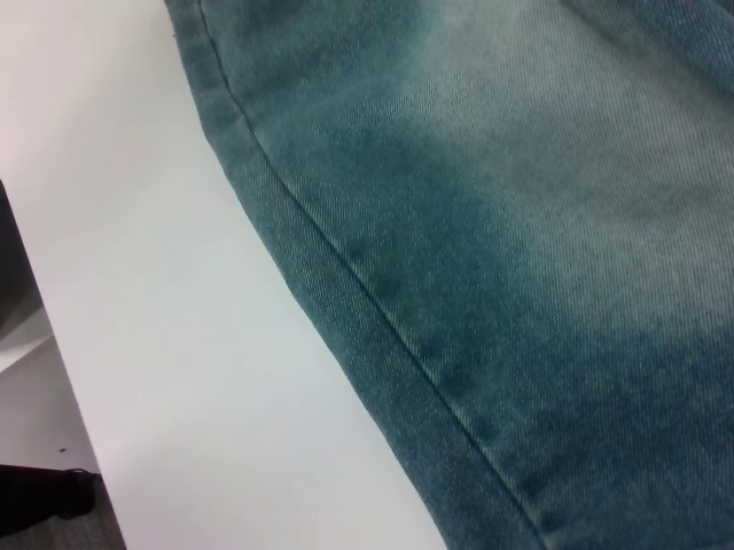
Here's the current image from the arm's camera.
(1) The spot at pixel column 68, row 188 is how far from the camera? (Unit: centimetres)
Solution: 36.8
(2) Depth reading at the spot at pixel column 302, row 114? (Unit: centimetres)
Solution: 29.4
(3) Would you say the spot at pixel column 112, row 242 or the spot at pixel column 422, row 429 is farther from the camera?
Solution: spot at pixel column 112, row 242
